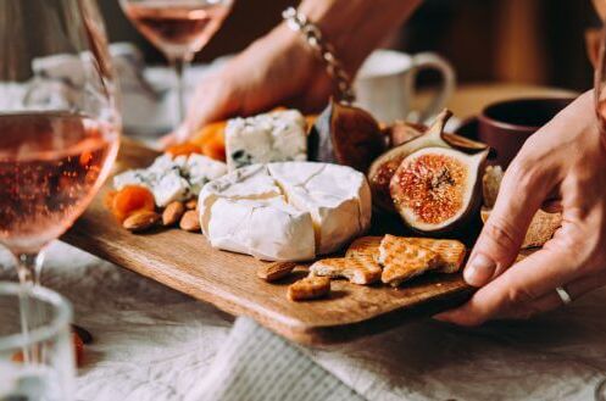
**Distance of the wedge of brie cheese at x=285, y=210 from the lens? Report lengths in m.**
0.802 meters

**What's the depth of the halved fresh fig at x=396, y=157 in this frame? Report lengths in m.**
0.873 meters

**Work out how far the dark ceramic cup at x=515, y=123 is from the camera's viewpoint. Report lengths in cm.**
96.2 centimeters

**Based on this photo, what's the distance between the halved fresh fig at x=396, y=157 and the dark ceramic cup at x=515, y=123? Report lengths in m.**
0.130 meters

